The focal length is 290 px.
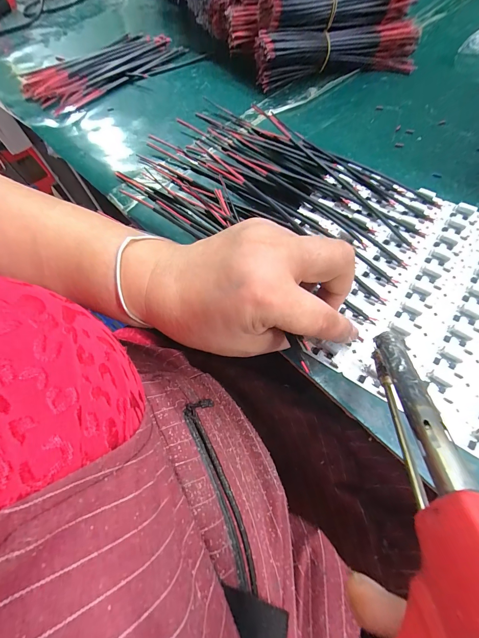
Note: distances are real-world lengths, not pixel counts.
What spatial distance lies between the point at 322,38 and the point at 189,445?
0.463m

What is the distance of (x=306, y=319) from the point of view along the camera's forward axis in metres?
0.158

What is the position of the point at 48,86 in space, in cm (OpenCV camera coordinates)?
(-24.9, -30.4, 38.2)

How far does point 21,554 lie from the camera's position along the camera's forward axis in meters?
0.084

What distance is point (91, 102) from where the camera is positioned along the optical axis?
0.384 m

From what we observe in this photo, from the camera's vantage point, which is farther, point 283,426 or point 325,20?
point 325,20

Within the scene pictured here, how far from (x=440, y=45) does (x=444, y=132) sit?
20.8cm

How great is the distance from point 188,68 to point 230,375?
42.4cm

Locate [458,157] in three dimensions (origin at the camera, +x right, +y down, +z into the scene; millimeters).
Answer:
(220, -162, 294)

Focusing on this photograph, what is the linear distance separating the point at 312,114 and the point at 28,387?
0.391m

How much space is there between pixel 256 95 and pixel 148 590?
18.52 inches

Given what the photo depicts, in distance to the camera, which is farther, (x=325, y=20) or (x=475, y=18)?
(x=475, y=18)

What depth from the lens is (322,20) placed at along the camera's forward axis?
0.337 m

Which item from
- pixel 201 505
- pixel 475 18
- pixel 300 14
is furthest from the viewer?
pixel 475 18

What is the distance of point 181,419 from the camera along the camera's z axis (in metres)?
0.210

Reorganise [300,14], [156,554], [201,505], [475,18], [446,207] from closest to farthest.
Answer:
1. [156,554]
2. [201,505]
3. [446,207]
4. [300,14]
5. [475,18]

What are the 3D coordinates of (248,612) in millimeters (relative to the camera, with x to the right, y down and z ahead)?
(5, 163, 163)

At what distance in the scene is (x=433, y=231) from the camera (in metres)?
0.252

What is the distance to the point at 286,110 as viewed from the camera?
0.345m

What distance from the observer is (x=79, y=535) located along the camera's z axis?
0.100 m

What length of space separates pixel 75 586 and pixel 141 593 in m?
0.025

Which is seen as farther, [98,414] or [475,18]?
[475,18]

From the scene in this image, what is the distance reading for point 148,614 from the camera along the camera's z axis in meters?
0.103
